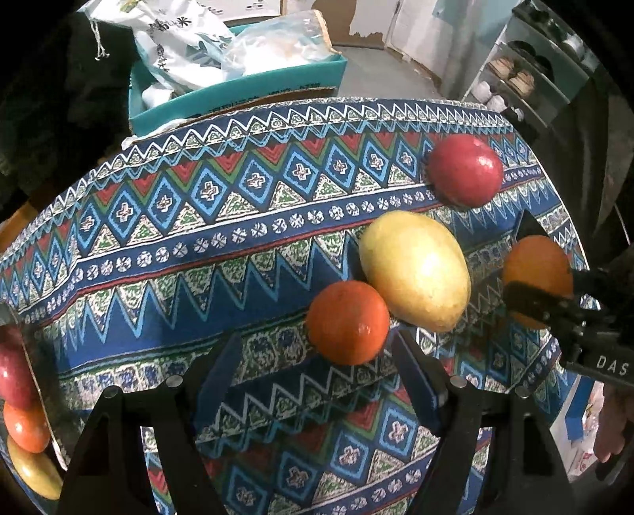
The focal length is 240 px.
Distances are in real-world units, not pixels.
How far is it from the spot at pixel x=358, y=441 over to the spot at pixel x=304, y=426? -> 3.8 centimeters
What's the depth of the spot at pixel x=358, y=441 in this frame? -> 12.6 centimeters
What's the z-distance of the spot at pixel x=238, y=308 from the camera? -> 14.5 centimeters
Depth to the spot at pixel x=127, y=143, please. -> 24.0 centimeters
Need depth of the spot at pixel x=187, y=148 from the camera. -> 16.0 centimeters
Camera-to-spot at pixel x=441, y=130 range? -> 22.3 centimeters
